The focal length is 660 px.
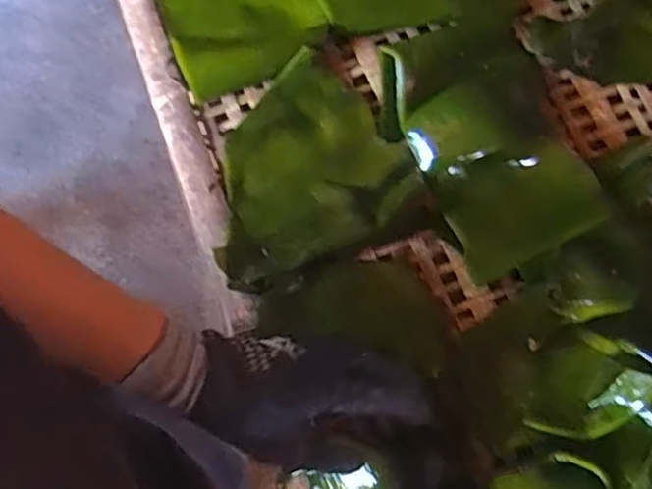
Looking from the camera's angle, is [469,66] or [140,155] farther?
[140,155]

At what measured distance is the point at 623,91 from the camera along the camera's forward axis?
65.5 centimetres

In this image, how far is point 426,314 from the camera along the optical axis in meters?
0.615

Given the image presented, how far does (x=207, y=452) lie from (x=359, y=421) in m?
0.144

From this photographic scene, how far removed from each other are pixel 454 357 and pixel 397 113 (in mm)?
240

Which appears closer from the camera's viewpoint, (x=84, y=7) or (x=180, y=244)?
(x=180, y=244)

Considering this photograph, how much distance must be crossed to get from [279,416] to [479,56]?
1.321ft

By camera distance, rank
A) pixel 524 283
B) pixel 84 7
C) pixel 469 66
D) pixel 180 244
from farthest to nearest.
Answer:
pixel 84 7 → pixel 180 244 → pixel 469 66 → pixel 524 283

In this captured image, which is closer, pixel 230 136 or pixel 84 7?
pixel 230 136

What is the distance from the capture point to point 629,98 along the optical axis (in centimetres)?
65.3

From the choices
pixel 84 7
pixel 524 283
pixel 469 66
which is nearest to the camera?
pixel 524 283

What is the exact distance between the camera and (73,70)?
5.539 ft

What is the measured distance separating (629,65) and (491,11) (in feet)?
0.492

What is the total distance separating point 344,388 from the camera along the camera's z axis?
617mm

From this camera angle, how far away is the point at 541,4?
682 mm

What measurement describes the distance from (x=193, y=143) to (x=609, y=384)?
1.443ft

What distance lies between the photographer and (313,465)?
23.92 inches

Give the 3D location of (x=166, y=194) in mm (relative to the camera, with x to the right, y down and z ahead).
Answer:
(-388, -121, 1596)

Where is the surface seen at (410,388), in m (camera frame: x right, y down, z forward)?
(0.079, 0.134, 0.610)

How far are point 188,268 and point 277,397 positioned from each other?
955mm

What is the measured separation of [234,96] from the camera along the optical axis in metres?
0.653

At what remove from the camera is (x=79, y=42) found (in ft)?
5.546

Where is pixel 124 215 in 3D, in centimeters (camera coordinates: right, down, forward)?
(-49.4, -7.1, 160.4)
